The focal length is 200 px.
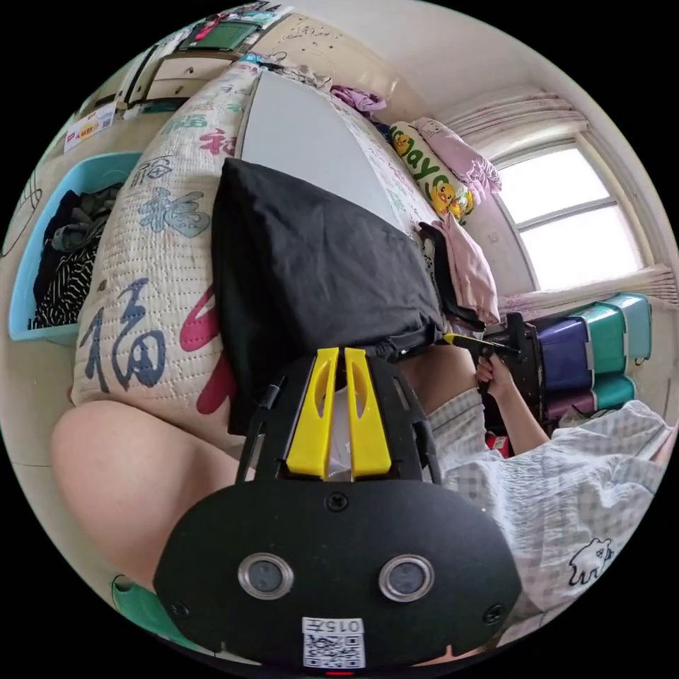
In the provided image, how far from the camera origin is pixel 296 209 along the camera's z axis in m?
0.215

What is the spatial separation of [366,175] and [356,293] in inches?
16.19

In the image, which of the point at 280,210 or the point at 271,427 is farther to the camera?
the point at 280,210

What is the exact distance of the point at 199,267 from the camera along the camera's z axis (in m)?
0.156

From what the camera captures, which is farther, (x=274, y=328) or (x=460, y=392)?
(x=460, y=392)

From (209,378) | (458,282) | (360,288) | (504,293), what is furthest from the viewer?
(504,293)

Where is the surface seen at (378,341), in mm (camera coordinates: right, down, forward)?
(56, -7, 303)

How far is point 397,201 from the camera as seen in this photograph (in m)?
0.566

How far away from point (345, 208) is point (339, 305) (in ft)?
0.640

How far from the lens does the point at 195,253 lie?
155 mm

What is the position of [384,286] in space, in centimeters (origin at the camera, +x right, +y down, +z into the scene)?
(7.7, -10.7, 34.2)

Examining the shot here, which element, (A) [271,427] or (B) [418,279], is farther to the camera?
(B) [418,279]

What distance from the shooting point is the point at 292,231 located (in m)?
0.208

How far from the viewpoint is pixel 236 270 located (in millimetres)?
173

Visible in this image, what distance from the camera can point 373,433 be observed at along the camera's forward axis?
7.1cm

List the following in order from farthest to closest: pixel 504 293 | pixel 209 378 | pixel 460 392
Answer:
pixel 504 293
pixel 460 392
pixel 209 378

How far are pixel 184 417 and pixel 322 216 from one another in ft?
0.988

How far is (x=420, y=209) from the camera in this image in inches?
30.47

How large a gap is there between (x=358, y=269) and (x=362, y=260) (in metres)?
0.026

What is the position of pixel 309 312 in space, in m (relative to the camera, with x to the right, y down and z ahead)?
(-0.035, -0.038, 0.216)

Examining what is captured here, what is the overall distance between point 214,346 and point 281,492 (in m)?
0.153

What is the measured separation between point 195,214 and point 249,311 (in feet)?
0.455

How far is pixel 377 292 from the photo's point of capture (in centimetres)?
32.3
